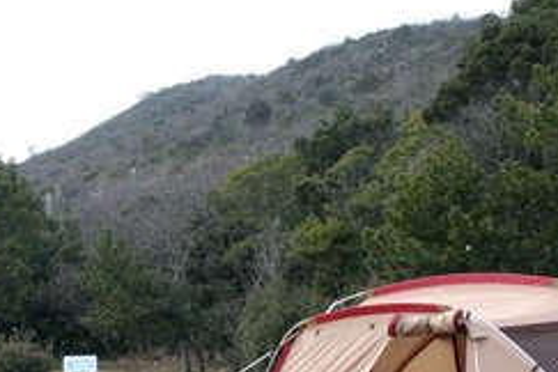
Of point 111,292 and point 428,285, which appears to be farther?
point 111,292

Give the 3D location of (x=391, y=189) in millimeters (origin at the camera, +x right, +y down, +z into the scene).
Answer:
(2975, 112, 29028)

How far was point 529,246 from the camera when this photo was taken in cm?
1971

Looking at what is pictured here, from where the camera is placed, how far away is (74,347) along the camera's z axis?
40.0m

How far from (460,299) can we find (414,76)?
50.8 meters

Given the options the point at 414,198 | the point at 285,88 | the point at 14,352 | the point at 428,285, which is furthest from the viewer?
the point at 285,88

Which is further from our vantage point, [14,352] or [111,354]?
[111,354]

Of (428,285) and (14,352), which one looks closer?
(428,285)

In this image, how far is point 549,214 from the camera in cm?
2117

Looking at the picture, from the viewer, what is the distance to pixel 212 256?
3512 centimetres

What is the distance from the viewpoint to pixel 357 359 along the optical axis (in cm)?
733

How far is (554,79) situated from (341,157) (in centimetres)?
1782

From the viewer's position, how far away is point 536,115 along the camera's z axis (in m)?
19.5

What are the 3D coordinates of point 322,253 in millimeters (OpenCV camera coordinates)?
(1115, 1761, 27851)

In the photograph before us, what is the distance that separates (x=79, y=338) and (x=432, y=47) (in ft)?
119

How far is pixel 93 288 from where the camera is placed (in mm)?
31579

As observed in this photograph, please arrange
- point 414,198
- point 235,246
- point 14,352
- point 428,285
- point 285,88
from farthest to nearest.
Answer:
point 285,88, point 235,246, point 14,352, point 414,198, point 428,285

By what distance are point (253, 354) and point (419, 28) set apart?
5930cm

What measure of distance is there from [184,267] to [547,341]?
2798 cm

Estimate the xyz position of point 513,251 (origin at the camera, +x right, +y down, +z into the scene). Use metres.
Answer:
(4.18, 1.19, 19.62)

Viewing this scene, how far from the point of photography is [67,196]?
68930 millimetres

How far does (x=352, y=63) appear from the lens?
7778 centimetres

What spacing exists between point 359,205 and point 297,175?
7269mm
